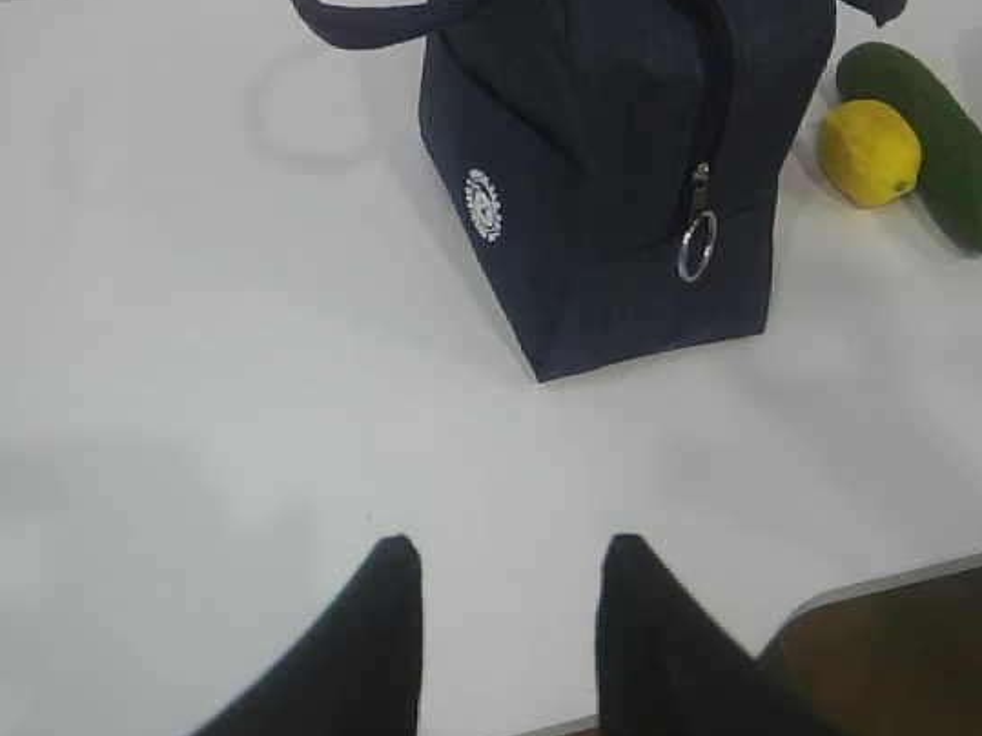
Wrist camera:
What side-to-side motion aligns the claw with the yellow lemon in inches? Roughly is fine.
8 inches to the right
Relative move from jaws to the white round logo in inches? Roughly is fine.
0 inches to the left, 0 inches up, 12 inches forward
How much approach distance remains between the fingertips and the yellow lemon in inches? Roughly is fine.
15 inches
